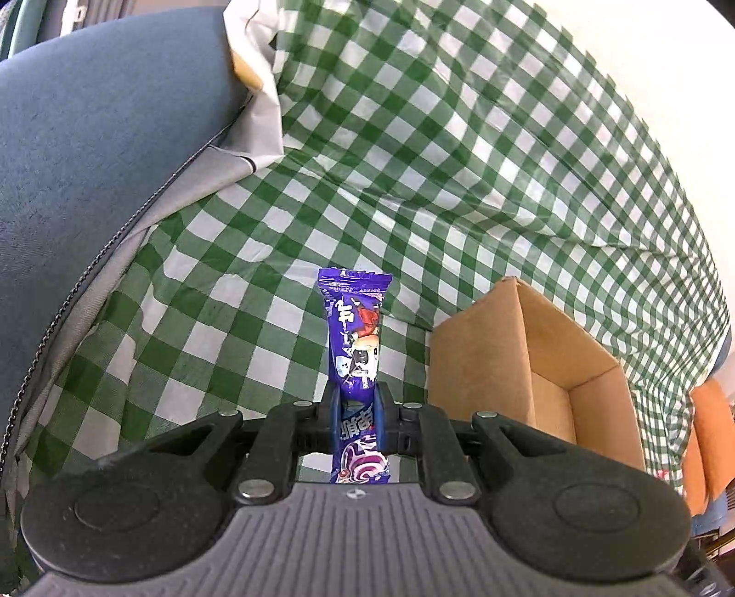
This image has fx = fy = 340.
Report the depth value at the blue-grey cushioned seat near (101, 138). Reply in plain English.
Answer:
Close to 152 mm.
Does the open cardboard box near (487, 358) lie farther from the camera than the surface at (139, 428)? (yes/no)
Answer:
Yes
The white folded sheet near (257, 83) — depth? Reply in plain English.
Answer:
293 mm, roughly.
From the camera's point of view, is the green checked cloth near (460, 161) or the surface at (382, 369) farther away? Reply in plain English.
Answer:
The green checked cloth near (460, 161), I'd say.
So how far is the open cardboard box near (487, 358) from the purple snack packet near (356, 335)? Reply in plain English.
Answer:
196 mm or so.
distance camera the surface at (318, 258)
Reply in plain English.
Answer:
Its depth is about 378 mm.
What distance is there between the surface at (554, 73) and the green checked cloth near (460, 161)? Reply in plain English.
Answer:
Estimated: 240 mm.
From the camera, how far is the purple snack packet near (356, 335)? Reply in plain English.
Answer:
The purple snack packet near (356, 335) sits about 146 mm away.
